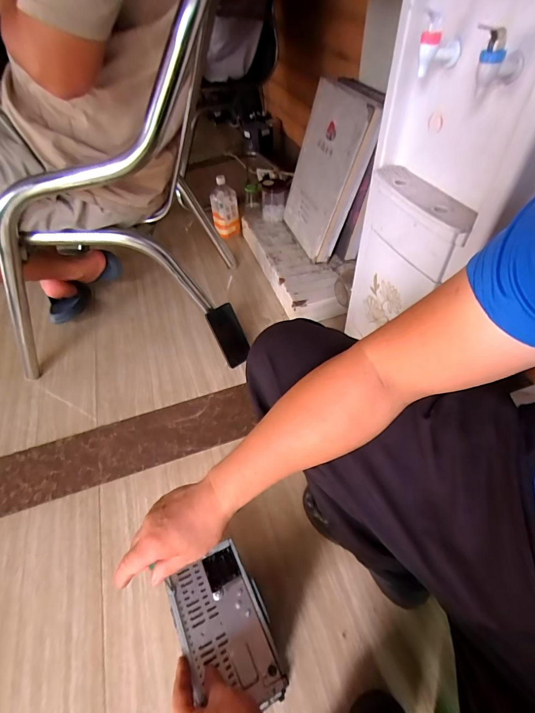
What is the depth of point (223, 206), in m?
1.31
